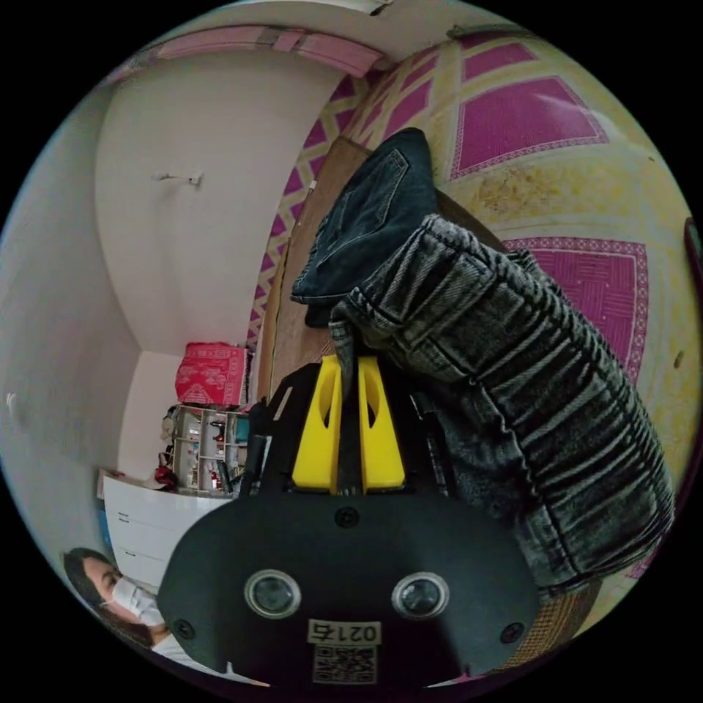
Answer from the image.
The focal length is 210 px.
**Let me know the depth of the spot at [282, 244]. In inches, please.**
Roughly 77.2 in from the viewpoint.

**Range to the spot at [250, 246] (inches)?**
Somewhere near 75.4 in.

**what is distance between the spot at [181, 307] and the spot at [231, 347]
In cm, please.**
Around 106.7 cm, point to point.

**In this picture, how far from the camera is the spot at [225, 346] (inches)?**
The camera is 124.4 in from the spot at [225, 346].

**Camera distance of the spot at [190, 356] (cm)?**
About 294.8 cm from the camera.

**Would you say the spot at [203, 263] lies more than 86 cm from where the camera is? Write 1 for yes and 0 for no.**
1

